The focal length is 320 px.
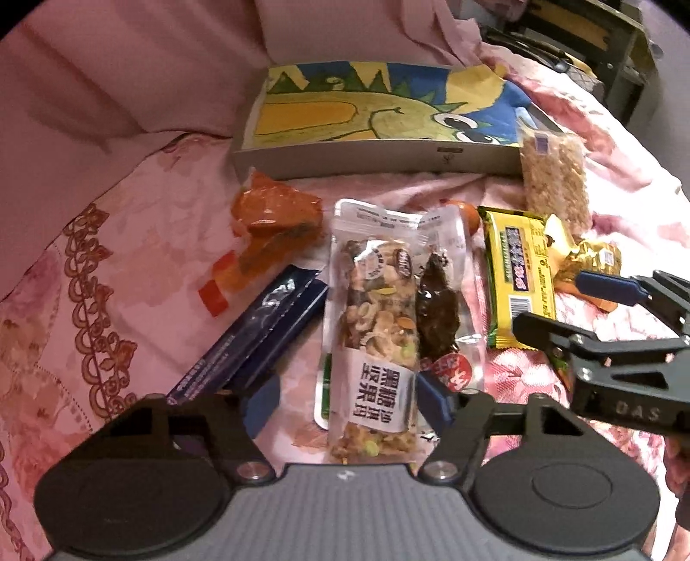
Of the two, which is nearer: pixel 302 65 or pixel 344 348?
pixel 344 348

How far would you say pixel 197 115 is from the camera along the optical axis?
0.307 m

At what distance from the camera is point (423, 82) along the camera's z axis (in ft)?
1.241

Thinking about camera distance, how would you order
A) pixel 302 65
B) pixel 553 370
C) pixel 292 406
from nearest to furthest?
pixel 292 406, pixel 553 370, pixel 302 65

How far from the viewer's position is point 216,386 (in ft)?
0.519

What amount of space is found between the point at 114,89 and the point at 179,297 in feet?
0.890

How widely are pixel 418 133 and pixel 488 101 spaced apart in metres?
0.177

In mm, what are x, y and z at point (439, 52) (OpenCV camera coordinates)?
(147, -396, 382)

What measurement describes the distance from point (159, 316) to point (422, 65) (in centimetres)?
47.0

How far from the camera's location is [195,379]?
0.159 m

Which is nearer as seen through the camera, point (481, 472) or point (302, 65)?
point (481, 472)

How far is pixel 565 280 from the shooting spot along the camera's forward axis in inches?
8.72

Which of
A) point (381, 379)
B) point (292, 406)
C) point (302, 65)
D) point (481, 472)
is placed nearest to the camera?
point (481, 472)

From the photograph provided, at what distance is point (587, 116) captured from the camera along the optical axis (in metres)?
0.293

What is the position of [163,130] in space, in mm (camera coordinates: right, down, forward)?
(-218, -202, 295)

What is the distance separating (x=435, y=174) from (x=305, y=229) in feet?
0.473

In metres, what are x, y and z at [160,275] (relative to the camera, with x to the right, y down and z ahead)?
(-0.133, -0.018, 0.199)

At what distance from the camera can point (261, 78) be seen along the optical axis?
0.350 metres

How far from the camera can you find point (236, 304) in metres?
0.196

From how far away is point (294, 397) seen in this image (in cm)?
17.0

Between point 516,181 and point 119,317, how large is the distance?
35.2cm

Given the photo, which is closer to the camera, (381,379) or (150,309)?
(381,379)

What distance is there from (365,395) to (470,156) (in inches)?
8.78
